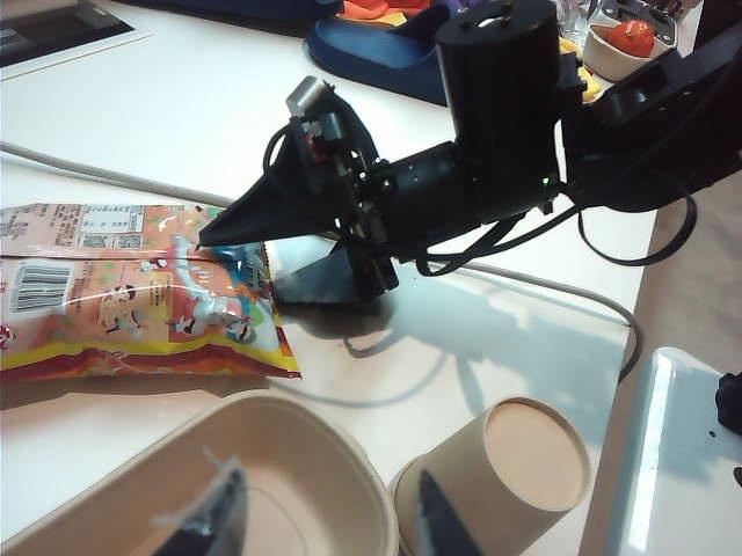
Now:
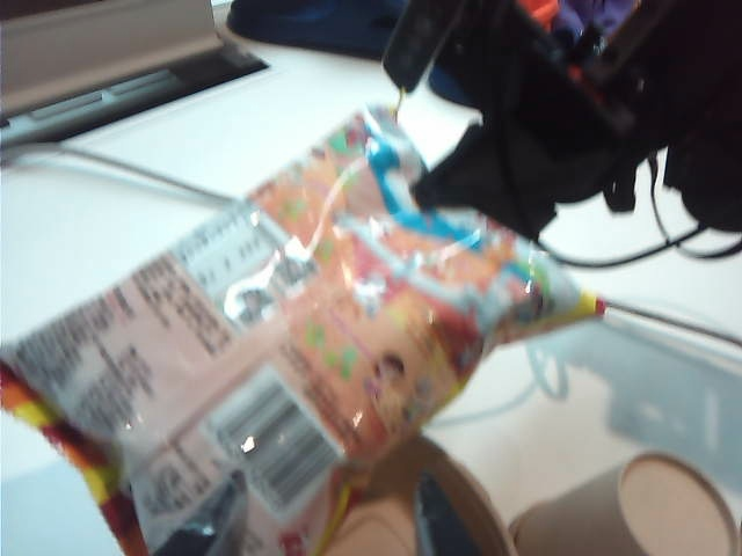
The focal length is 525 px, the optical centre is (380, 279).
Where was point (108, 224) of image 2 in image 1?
out of view
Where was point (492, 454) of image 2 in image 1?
[376, 418]
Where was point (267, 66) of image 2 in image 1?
[131, 29]
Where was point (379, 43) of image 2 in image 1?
[255, 9]
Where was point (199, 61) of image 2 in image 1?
[51, 21]
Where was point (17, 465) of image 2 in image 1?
out of view
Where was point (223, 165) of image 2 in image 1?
[79, 133]
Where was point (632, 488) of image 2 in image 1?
[496, 432]
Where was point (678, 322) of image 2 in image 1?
[546, 284]
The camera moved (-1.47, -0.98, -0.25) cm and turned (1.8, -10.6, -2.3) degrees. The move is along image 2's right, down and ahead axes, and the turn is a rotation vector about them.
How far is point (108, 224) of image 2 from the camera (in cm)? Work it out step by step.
In image 1: out of view, so can't triangulate
Depth: about 39.2 cm
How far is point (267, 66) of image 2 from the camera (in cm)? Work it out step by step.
In image 1: (131, 29)
Lens distortion: small
Corrected for the turn = (131, 29) rotated by (-1.8, 10.6, 2.3) degrees = (253, 57)
Shift in x = 253 - 267 = -14 px
Pixels from centre = 253 - 380 = -127 px
Depth = (focal length * move right - pixels from centre * move ahead) / shift = (525 * (-1.47) - (-127) * (-0.25)) / (-14) = (-771.75 - 31.75) / (-14) = -803.5 / (-14) = 57.4 cm
